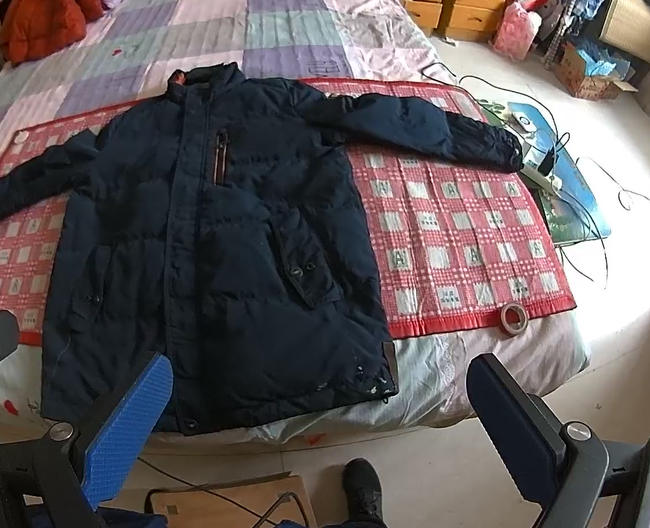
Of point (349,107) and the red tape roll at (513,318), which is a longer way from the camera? Point (349,107).
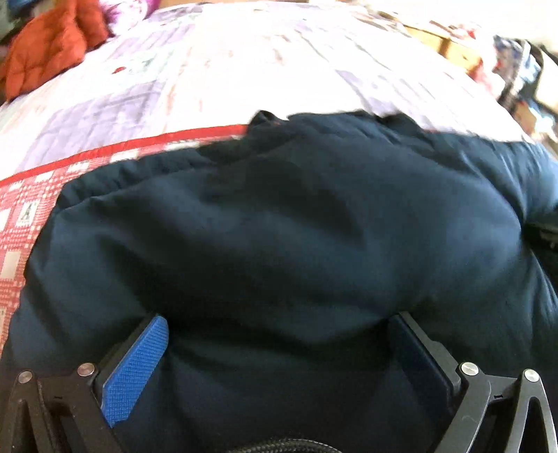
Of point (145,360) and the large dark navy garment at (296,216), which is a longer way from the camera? The large dark navy garment at (296,216).
